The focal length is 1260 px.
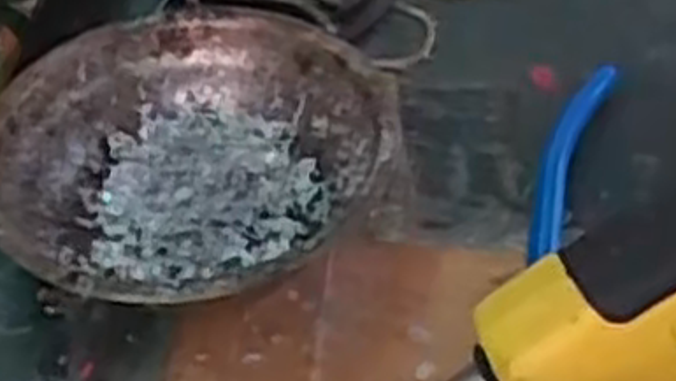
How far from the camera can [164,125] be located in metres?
0.429

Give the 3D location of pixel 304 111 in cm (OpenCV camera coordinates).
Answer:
(-1.1, -2.7, 42.3)

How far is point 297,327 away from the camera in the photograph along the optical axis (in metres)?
0.380

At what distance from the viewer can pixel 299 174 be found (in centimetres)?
41.5

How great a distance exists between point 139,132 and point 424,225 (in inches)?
4.05

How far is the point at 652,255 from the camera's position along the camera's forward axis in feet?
0.771

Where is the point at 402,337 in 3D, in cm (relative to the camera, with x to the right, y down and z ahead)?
(1.9, 4.4, 37.8)

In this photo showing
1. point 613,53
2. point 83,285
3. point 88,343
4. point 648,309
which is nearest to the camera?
point 648,309

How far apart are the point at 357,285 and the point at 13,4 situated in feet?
0.512

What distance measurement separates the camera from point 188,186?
407 millimetres

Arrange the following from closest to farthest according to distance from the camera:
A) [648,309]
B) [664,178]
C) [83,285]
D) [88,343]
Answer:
[648,309], [83,285], [88,343], [664,178]

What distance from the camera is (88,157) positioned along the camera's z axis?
16.59 inches

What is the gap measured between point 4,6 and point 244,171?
0.338 feet

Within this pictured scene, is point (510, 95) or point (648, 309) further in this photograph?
point (510, 95)

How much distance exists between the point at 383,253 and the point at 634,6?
15.6 cm

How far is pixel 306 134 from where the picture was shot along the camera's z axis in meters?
0.422

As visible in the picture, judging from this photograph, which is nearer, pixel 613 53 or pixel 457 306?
pixel 457 306

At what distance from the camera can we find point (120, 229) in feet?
1.317

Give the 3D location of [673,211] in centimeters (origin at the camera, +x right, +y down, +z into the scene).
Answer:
(6.3, 0.4, 24.0)

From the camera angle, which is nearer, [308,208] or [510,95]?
[308,208]

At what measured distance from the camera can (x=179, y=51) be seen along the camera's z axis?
1.416 feet

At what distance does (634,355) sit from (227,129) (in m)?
0.226
